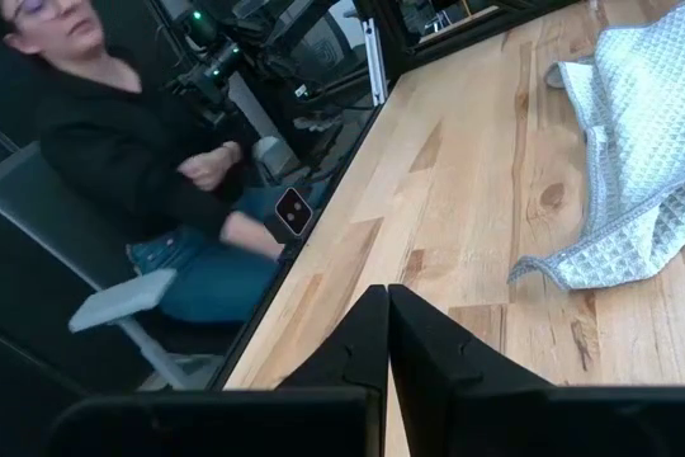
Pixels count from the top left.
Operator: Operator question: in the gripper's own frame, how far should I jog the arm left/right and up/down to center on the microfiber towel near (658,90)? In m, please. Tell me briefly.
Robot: Shift 0.224 m right and 0.048 m up.
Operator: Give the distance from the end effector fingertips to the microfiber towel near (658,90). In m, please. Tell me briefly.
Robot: 0.334 m.
